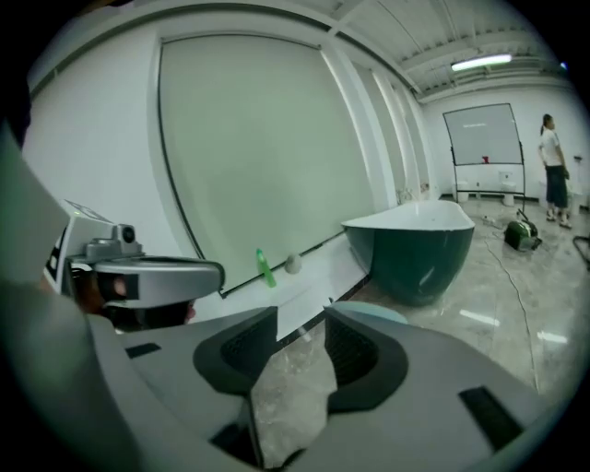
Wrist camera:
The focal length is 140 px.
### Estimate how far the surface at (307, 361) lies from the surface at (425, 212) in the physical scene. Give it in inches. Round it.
66 inches

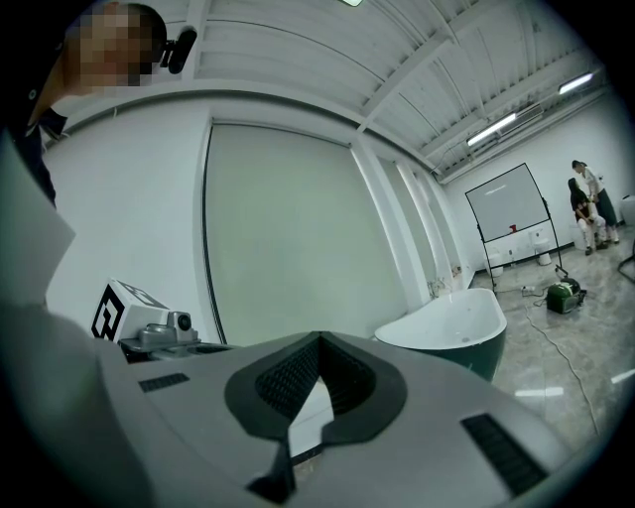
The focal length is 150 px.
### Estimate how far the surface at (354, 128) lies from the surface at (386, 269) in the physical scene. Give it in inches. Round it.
73 inches

